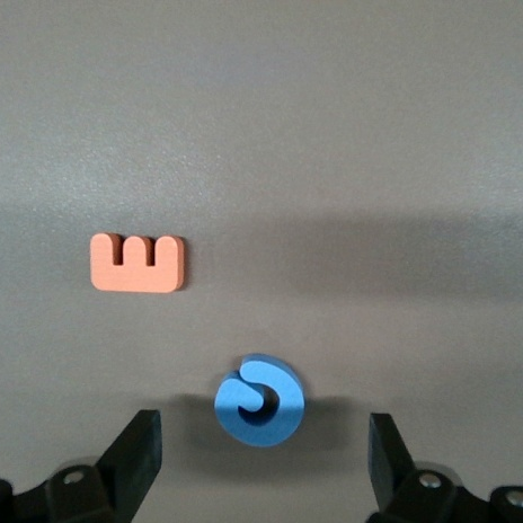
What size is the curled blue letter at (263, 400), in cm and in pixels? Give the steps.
Real span ≈ 3.3 cm
Edge pixels: (231, 435), (291, 371)
Span in pixels = √((291 − 231)² + (435 − 371)²) = 88 px
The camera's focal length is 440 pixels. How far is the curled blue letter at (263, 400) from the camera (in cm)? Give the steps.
Depth = focal length × real span / span in pixels = 440 × 3.3 / 88 = 16.5 cm
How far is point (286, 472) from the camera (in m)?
0.17
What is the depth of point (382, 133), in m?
0.15
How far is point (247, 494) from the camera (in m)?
0.17
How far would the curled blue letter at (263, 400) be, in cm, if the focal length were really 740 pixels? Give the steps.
Depth = focal length × real span / span in pixels = 740 × 3.3 / 88 = 27.8 cm
